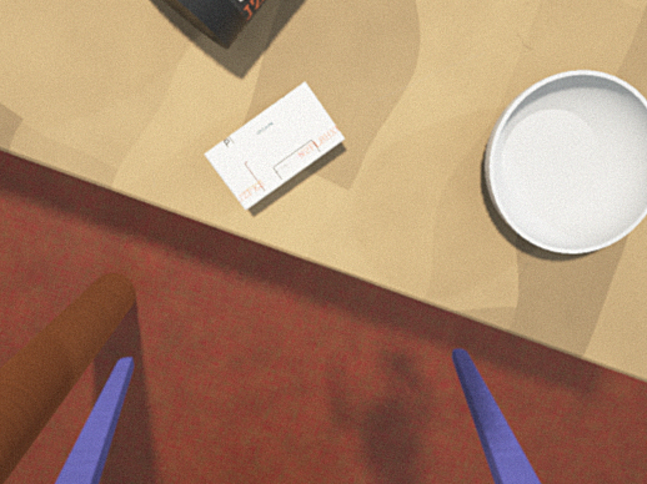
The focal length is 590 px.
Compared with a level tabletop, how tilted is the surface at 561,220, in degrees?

42 degrees.

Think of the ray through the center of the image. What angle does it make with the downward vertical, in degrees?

12 degrees.

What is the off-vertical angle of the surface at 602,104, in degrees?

38 degrees.

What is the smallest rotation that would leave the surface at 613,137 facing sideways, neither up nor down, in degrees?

46 degrees.

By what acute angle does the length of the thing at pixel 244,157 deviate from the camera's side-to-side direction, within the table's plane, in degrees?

35 degrees.

